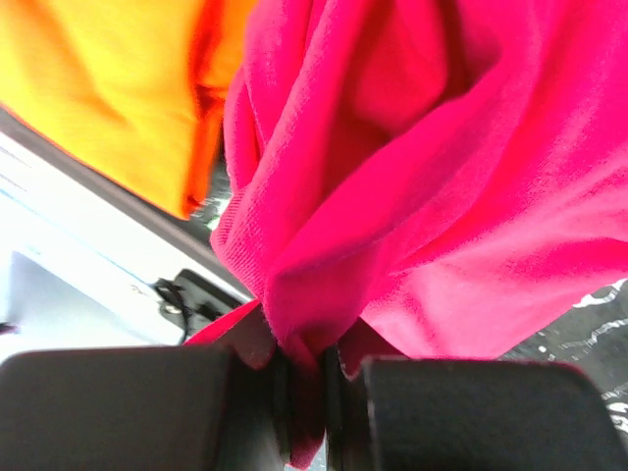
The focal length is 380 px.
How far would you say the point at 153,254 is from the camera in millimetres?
318

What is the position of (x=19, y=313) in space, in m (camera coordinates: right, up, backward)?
(-0.349, -0.088, -0.445)

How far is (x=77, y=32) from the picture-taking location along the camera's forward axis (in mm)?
167

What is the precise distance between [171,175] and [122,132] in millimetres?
32

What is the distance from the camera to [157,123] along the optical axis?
0.191m

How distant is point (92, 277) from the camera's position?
359 millimetres

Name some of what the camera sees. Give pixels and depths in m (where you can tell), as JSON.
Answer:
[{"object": "pink t-shirt", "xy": [422, 186]}, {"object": "orange t-shirt", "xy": [108, 88], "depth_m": 0.183}]

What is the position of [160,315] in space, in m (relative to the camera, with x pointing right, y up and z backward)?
(-0.148, -0.073, -0.363)

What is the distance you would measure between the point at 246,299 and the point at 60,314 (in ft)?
0.805

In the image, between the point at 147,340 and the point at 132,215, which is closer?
the point at 132,215

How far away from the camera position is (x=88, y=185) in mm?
296

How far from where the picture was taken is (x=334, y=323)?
8.3cm

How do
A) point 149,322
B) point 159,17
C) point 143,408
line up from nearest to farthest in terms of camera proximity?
point 143,408 < point 159,17 < point 149,322

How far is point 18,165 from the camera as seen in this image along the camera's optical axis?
0.305 meters

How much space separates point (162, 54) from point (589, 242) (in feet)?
0.675

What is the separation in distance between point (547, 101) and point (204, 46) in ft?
0.432

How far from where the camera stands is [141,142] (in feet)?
0.668

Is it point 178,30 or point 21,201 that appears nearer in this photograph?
point 178,30
